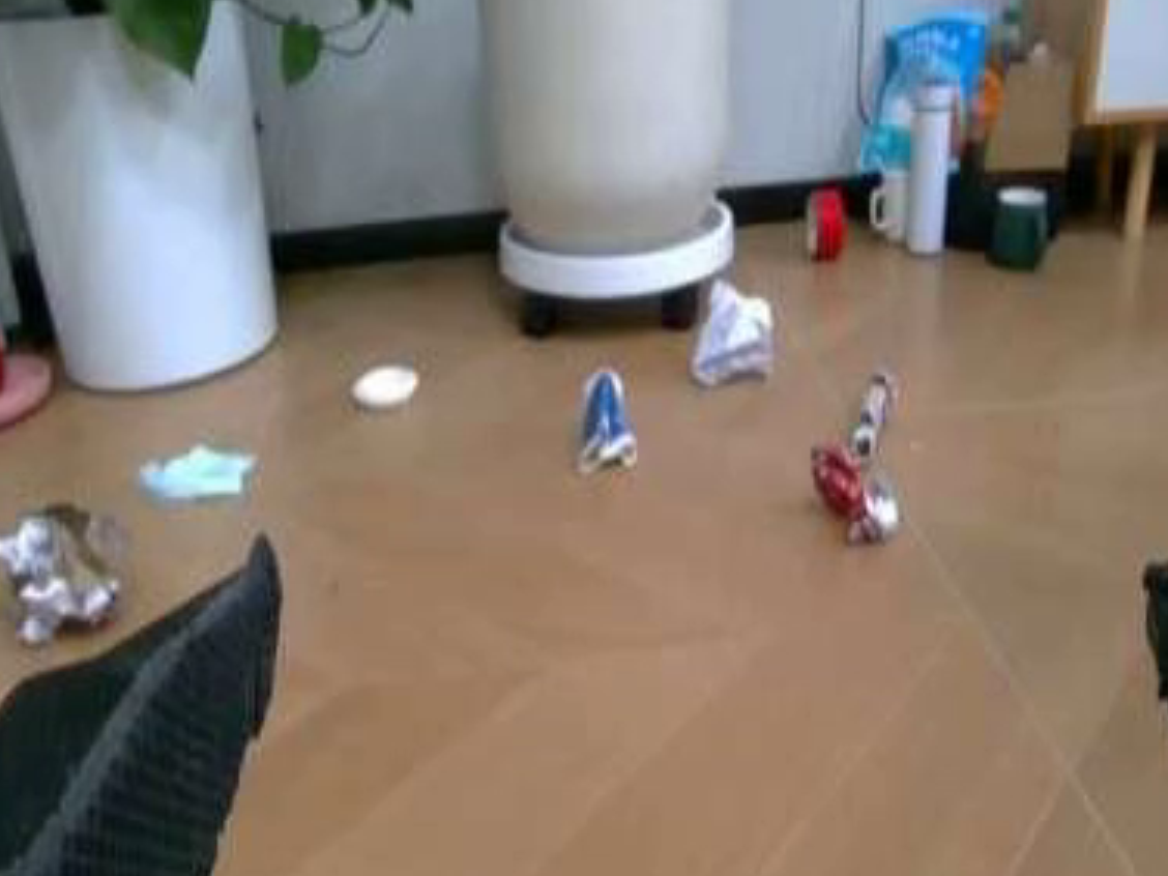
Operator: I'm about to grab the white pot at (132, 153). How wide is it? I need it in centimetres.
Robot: Just about 34.0 centimetres.
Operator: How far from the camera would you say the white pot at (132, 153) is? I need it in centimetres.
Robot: 146.2 centimetres, roughly.
